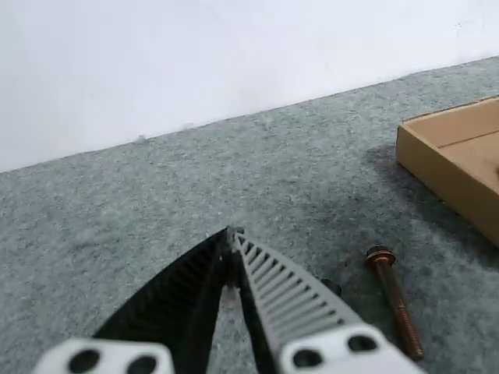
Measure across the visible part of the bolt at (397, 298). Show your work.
Physical size ≈ 7.5 cm
Edges: (376, 246), (422, 357)
Apparent size = √((422 − 376)² + (357 − 246)²) = 120 px
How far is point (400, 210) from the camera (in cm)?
29.6
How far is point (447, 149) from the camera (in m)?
0.352
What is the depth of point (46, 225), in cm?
34.5
